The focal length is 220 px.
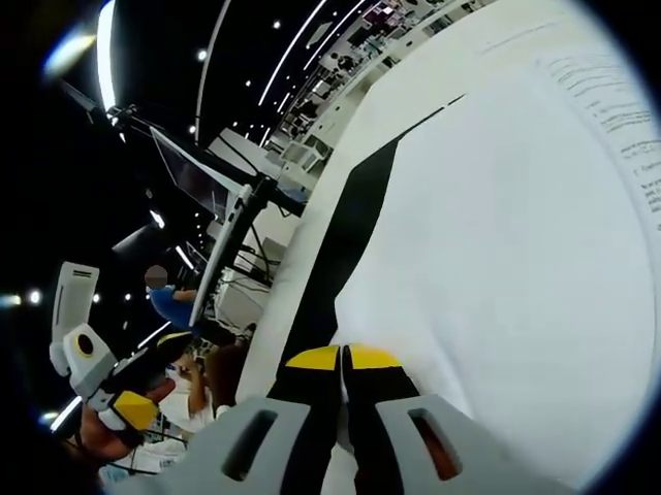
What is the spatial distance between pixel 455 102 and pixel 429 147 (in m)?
0.070

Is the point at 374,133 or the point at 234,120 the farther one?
the point at 234,120

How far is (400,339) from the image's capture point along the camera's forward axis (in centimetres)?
10.8

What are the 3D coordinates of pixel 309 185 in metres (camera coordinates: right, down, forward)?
(-0.476, -1.107, 3.435)

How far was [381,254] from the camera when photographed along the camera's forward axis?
0.164 m

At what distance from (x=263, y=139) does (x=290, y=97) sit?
130.3 cm

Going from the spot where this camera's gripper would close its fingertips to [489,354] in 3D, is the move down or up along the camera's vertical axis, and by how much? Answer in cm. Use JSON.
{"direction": "up", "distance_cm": 2.2}

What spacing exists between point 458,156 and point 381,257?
0.321 feet

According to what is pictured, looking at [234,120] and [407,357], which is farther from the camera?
[234,120]

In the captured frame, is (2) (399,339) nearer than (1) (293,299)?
Yes

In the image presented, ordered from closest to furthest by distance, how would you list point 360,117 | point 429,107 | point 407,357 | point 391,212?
point 407,357, point 391,212, point 429,107, point 360,117

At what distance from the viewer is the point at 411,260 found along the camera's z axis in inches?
5.21

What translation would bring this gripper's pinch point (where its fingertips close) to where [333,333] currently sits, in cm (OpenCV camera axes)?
(-0.8, 0.4, 4.3)

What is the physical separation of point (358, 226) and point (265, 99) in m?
5.709

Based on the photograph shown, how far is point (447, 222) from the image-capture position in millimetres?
119

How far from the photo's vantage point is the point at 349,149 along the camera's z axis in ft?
1.408

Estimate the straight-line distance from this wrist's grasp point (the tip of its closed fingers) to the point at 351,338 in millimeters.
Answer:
19

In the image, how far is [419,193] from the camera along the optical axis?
0.156 m

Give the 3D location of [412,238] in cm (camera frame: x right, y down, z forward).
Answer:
(5.0, -0.9, 14.1)

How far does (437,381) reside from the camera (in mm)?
76

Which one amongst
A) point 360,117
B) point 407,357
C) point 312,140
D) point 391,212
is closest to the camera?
point 407,357

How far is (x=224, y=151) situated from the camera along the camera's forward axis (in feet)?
12.405

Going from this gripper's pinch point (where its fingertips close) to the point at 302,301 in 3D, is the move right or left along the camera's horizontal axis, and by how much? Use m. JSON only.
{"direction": "left", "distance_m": 0.047}

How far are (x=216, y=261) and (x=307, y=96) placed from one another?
5567mm

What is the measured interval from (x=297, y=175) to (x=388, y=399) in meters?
3.542

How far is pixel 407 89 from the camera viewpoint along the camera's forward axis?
32.7cm

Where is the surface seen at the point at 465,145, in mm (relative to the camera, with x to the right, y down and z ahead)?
(95, -80, 129)
